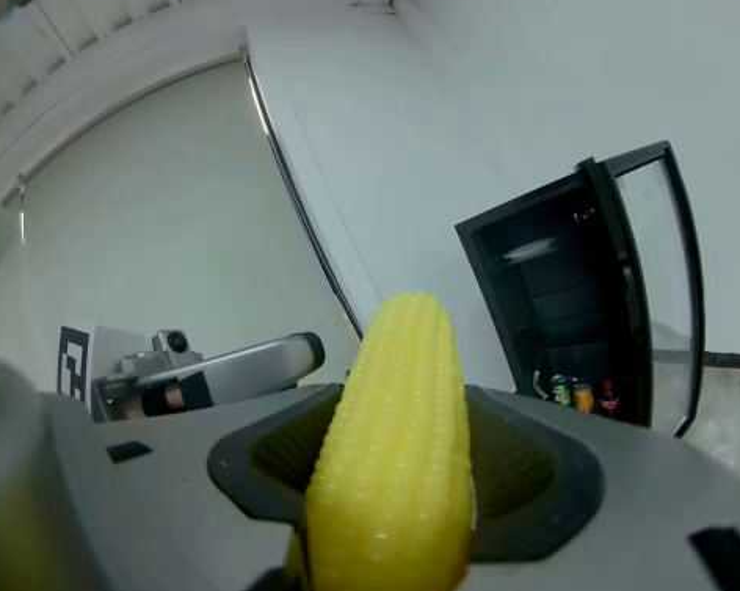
Between pixel (541, 188) and pixel (196, 254), the more distant from the lens is pixel (196, 254).
The camera is separated from pixel (372, 391) by 9 centimetres.
The z-distance from the camera to pixel (494, 173) is 111 centimetres.
Of pixel (314, 212) and pixel (248, 223), the one with the larger depth is pixel (248, 223).
From pixel (248, 223) to pixel (314, 212) it is 38 centimetres.
From where the picture was taken, pixel (344, 174) is about 93 centimetres away.
